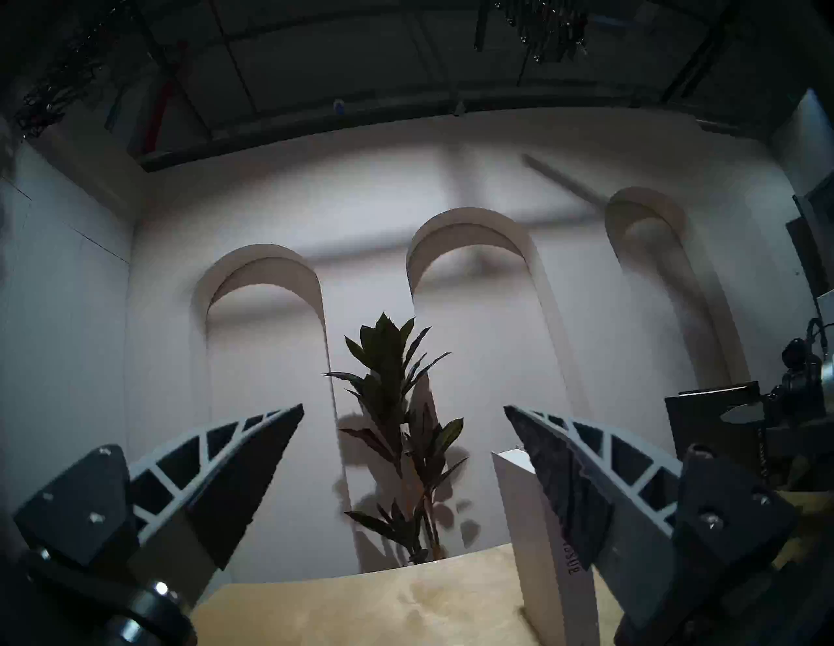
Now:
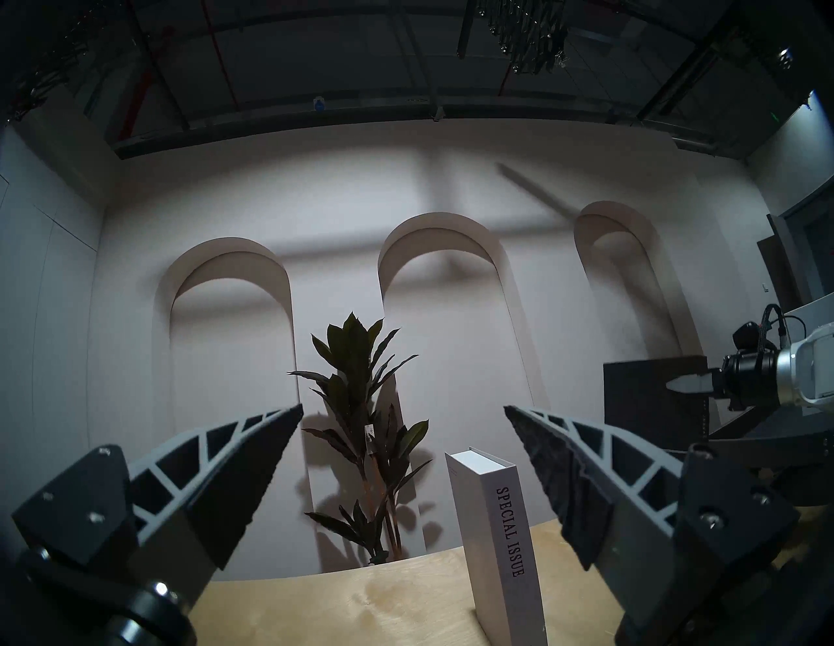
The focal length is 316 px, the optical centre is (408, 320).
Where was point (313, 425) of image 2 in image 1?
[349, 425]
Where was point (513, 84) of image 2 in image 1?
[531, 73]
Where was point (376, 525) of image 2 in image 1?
[415, 523]
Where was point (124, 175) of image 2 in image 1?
[152, 188]
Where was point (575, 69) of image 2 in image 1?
[593, 55]
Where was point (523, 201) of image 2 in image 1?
[550, 191]
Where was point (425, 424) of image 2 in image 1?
[460, 421]
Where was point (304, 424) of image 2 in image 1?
[340, 424]
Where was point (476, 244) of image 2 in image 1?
[504, 237]
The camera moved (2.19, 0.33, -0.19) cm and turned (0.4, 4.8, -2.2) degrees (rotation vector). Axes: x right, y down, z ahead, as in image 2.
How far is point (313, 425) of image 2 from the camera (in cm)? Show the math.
Match in image 1: (349, 425)
Lens distortion: small
Without the rotation = (349, 425) rotated by (-0.4, -4.8, 2.2) degrees = (317, 427)
Parallax in x = 317 - 313 = 4 px, too small to triangulate
Estimated depth ≈ 153.2 cm
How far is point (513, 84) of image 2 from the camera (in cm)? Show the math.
Match in image 1: (531, 73)
Lens distortion: too large to triangulate
Estimated depth ≈ 380.3 cm
